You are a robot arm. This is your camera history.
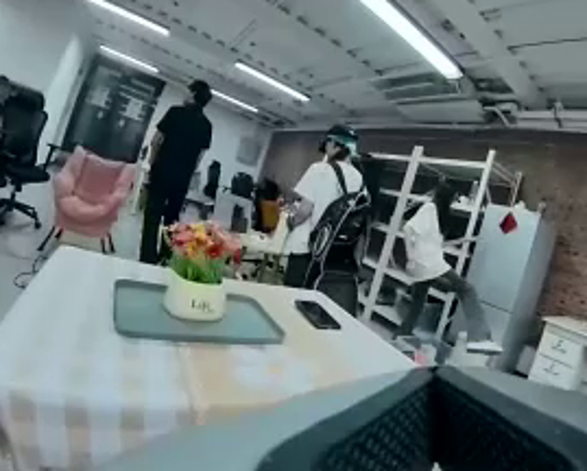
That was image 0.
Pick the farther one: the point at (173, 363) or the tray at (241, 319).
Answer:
The tray at (241, 319)
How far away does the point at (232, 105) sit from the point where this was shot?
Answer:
Roughly 6.27 metres
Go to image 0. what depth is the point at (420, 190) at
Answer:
Roughly 3.93 metres
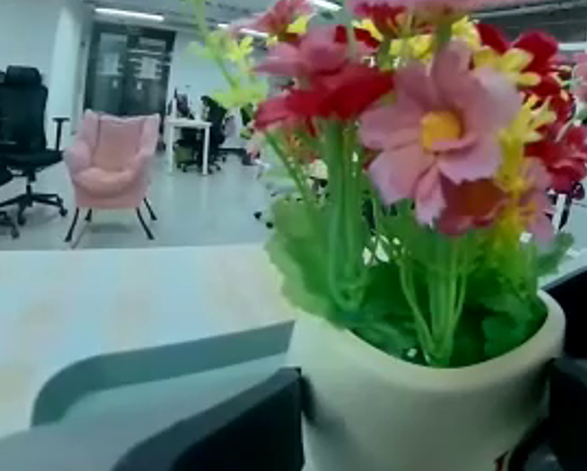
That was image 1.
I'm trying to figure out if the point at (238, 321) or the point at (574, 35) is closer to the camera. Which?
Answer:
The point at (238, 321)
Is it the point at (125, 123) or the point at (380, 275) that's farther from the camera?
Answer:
The point at (125, 123)
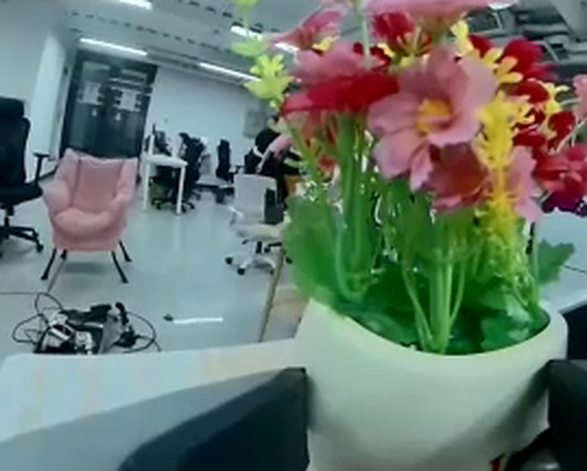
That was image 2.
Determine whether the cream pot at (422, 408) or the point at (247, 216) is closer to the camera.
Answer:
The cream pot at (422, 408)
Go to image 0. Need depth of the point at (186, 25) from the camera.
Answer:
Roughly 4.66 metres
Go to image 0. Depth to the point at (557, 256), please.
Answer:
Roughly 2.36 metres
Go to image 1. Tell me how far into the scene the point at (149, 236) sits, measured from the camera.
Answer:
Roughly 2.53 metres
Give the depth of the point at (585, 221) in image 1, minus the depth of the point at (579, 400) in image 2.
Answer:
1.62 metres
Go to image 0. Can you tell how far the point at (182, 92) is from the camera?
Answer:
Roughly 6.50 metres
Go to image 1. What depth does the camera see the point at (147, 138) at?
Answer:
Roughly 2.67 metres
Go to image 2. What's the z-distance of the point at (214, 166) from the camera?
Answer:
Roughly 6.01 metres
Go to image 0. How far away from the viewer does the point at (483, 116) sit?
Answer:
Roughly 3.11 metres
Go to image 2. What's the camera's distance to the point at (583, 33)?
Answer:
Roughly 1.82 metres
